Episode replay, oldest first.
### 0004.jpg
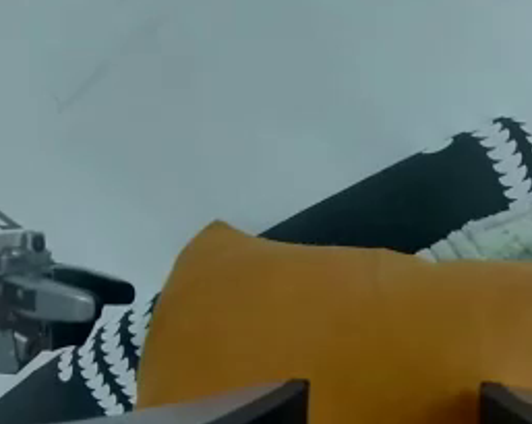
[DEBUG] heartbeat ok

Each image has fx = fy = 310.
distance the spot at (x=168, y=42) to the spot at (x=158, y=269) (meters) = 0.303
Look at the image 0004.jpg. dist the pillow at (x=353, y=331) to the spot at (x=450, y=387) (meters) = 0.058
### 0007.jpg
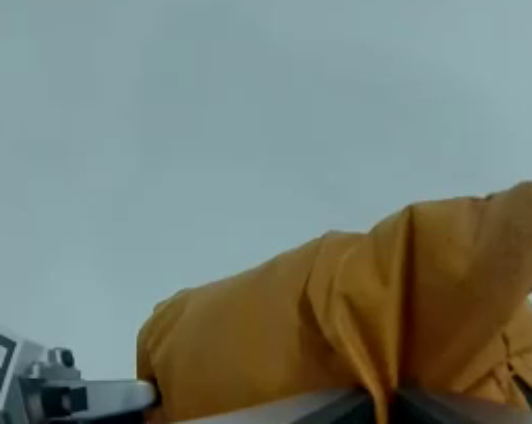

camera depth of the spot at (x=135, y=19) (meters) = 0.621
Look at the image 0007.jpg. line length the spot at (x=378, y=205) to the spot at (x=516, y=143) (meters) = 0.322
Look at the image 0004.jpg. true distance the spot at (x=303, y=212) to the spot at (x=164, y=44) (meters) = 0.275
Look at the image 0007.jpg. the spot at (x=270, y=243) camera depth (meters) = 0.544
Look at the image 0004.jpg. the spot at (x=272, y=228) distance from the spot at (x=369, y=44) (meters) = 0.271
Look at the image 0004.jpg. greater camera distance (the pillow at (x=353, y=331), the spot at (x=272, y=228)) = spot at (x=272, y=228)
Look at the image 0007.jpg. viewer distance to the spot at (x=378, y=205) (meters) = 0.516
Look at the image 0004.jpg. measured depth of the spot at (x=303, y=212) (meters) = 0.428
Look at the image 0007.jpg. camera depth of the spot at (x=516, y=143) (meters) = 0.475
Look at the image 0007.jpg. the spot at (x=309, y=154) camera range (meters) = 0.542
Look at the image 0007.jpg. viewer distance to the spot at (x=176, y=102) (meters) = 0.589
